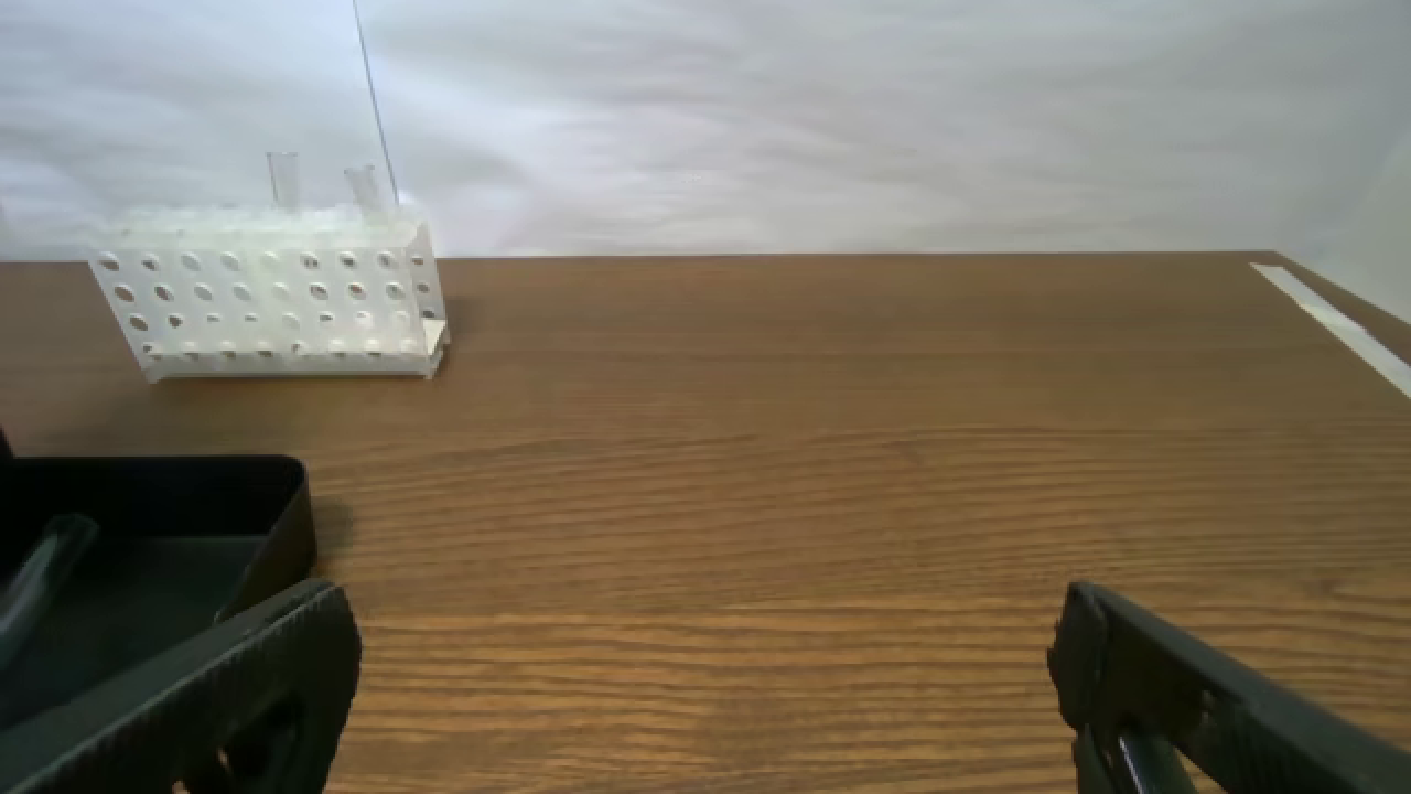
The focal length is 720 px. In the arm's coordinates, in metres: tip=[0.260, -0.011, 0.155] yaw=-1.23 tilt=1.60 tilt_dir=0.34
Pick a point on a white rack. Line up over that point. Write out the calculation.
White rack: pixel (278, 287)
Where the gripper would land: below the image
Error right in the image ≈ -0.268 m
Error up in the image ≈ 0.305 m
Image right, in the arm's axes = (cos(yaw), sin(yaw)) = (cos(-1.23), sin(-1.23)) = (0.334, -0.942)
Image up, in the arm's axes = (-sin(yaw), cos(yaw)) = (0.942, 0.334)
Move = error right * image right + error up * image up = -0.268 * (0.334, -0.942) + 0.305 * (0.942, 0.334) = (0.198, 0.354) m
Goal = tip + move = (0.260, -0.011) + (0.198, 0.354) = (0.458, 0.343) m
Distance to move = sqrt(0.198^2 + 0.354^2) = 0.406 m
Lined up before moving (within 0.02 m)? 0.406 >= 0.02, so no
